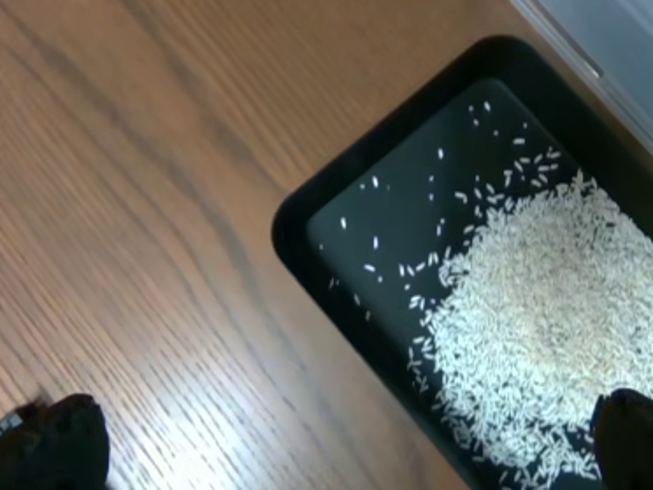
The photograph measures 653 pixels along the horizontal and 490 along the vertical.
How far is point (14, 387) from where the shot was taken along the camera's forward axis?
0.354 metres

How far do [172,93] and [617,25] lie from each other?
0.889 ft

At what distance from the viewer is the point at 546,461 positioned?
1.078 ft

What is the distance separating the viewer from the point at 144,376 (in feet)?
1.147

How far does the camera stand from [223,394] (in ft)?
1.134

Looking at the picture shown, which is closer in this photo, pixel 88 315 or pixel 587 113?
pixel 587 113

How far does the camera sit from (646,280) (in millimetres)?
334

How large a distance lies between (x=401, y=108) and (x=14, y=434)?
29.9 cm

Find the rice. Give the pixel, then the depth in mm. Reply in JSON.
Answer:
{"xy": [553, 317], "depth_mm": 335}

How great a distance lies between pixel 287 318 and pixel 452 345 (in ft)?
0.327

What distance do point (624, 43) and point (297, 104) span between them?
0.647ft

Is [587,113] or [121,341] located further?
[121,341]

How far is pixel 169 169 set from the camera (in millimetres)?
362

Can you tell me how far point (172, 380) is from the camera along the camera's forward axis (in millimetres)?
348

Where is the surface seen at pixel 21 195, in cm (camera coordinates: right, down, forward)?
(-19.3, -3.1, 36.6)

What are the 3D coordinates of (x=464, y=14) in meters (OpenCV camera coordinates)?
(0.090, -0.150, 0.361)

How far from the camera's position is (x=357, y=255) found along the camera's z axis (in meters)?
0.348
